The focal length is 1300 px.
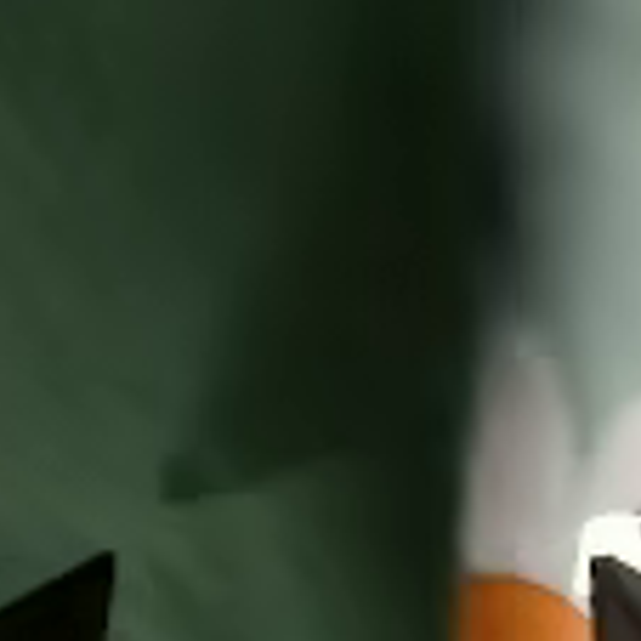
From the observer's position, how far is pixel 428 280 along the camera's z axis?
17.3 cm

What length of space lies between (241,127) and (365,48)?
27 millimetres

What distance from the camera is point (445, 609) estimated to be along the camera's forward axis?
0.213 m

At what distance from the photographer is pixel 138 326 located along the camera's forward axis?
0.220 meters

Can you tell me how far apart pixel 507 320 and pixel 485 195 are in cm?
1.9

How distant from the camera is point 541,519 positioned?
18.7 cm

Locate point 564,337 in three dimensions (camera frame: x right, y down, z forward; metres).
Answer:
(0.031, 0.002, 0.166)

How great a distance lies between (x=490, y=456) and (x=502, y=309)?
0.027 metres

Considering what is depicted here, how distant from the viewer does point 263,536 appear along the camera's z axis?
0.233m

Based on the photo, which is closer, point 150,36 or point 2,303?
point 150,36

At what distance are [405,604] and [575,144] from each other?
0.097 meters

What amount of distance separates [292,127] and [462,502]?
0.064m

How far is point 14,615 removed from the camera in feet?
0.547

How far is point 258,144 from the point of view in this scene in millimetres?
177

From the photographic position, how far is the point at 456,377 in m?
0.181

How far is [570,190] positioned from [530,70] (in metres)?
0.015

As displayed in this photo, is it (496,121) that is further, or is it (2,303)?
(2,303)

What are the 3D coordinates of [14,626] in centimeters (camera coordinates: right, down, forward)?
(-3.8, 3.8, 16.3)

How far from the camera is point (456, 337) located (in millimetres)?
177

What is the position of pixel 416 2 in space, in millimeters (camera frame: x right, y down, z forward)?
(11, -36, 149)

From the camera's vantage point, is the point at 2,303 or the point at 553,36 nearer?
the point at 553,36
